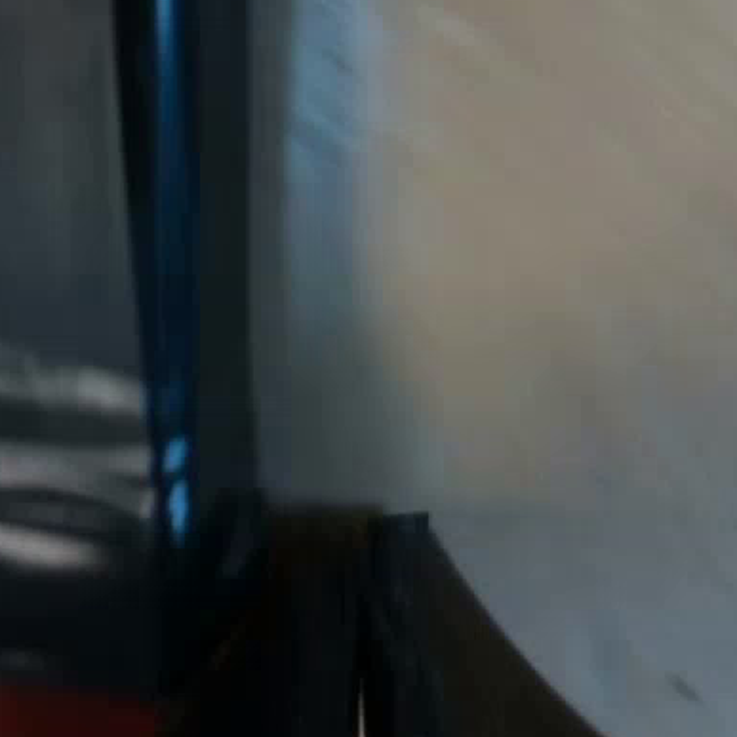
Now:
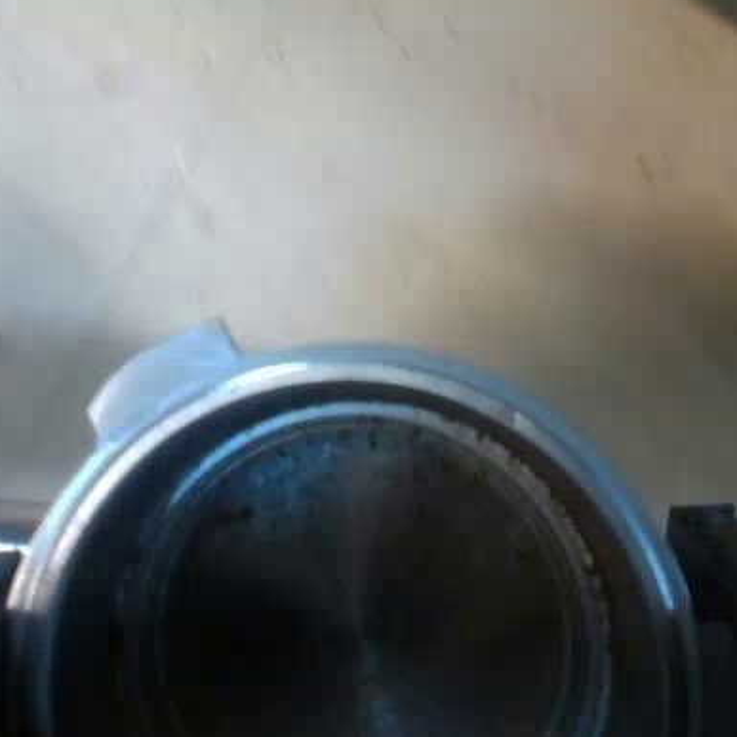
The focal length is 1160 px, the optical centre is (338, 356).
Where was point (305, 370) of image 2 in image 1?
out of view
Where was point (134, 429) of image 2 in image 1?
out of view
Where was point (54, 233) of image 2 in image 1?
out of view
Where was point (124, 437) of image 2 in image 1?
out of view
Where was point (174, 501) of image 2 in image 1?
out of view
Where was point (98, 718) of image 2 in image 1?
out of view
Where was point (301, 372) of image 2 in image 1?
out of view
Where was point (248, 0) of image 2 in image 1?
out of view
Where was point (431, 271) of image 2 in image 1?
out of view
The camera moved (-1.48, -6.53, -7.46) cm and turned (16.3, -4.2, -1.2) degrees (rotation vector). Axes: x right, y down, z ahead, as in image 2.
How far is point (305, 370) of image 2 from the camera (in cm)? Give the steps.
Same point in image 1: out of view, so can't triangulate
Depth by eye ≈ 9.9 cm
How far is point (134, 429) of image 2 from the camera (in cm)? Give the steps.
Same point in image 1: out of view, so can't triangulate
Depth by eye ≈ 9.6 cm
